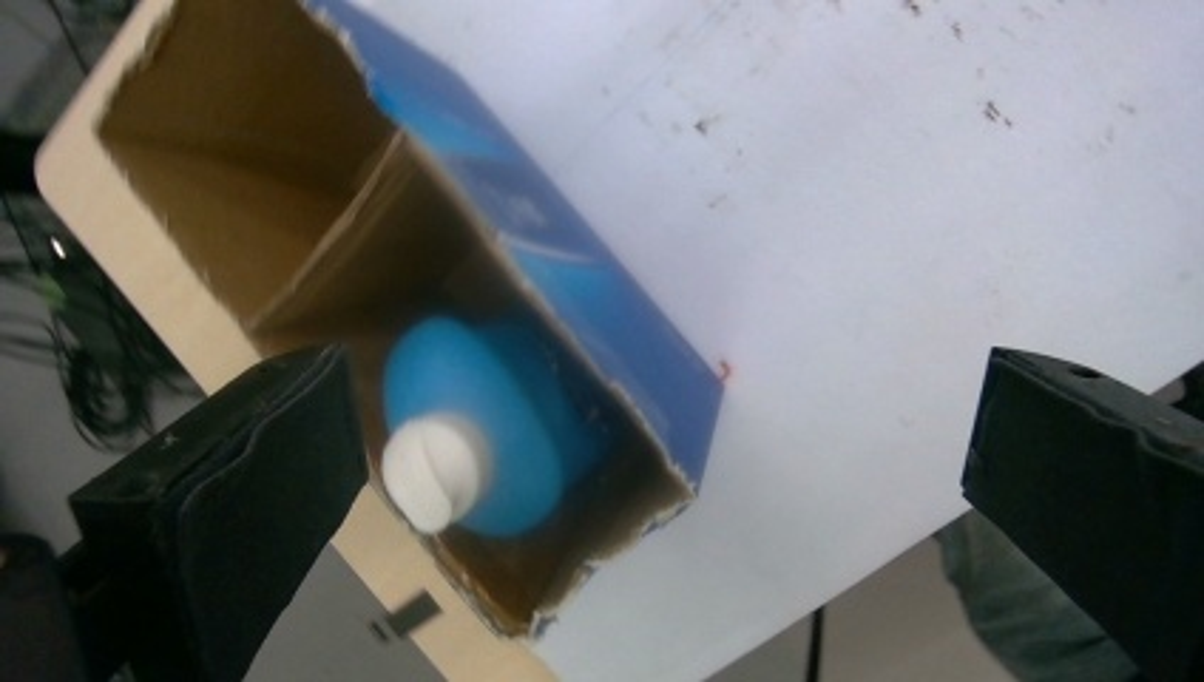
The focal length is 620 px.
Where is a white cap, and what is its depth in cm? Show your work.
Location: (435, 461)
Opposite edges: (398, 430), (473, 504)
Size in the image = √((473 − 398)² + (504 − 430)²) = 105 px
True size ≈ 3.1 cm
Depth = focal length × true size ÷ size in the image = 620 × 3.1 ÷ 105 = 18.3 cm
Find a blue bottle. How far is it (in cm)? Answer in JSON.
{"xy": [495, 416], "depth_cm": 19.9}
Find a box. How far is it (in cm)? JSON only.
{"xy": [327, 163], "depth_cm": 34.5}
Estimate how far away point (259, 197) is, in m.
0.293
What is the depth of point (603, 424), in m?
0.248
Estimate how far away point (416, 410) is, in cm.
20.5
